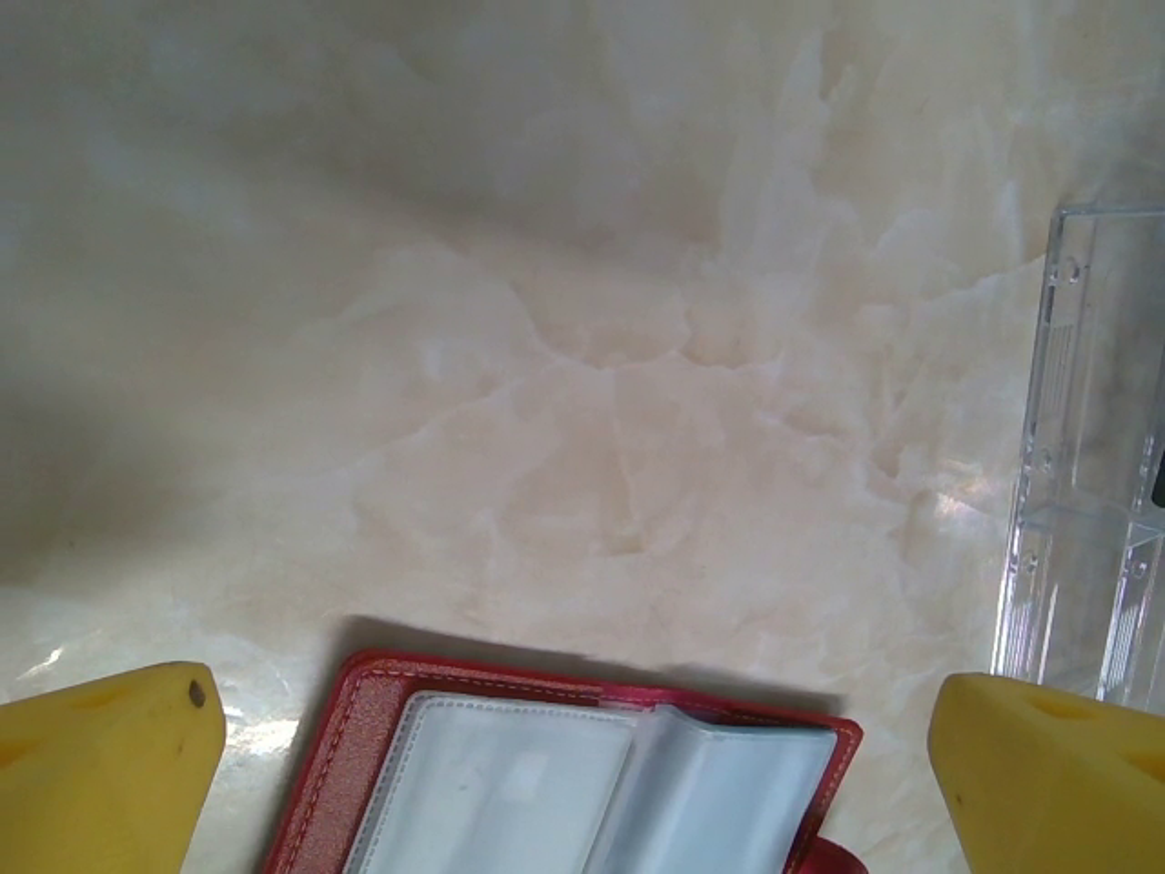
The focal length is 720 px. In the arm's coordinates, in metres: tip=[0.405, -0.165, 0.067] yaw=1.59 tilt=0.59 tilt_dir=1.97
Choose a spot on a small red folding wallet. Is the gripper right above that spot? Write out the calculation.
Small red folding wallet: pixel (377, 681)
Spot straight below the gripper: (434, 567)
Offset right in the image ≈ -0.013 m
Offset up in the image ≈ -0.019 m
Image right, in the arm's axes = (cos(yaw), sin(yaw)) = (cos(1.59), sin(1.59)) = (-0.019, 1.000)
Image up, in the arm's axes = (-sin(yaw), cos(yaw)) = (-1.000, -0.019)
Move = offset right × image right + offset up × image up = -0.013 × (-0.019, 1.000) + (-0.019) × (-1.000, -0.019) = (0.019, -0.013) m
New position = tip + move = (0.405, -0.165) + (0.019, -0.013) = (0.424, -0.178) m
Length of the move = √(0.019² + (-0.013)²) = 0.023 m
Lined up (within 0.02 m)? 0.023 ≥ 0.02, so no
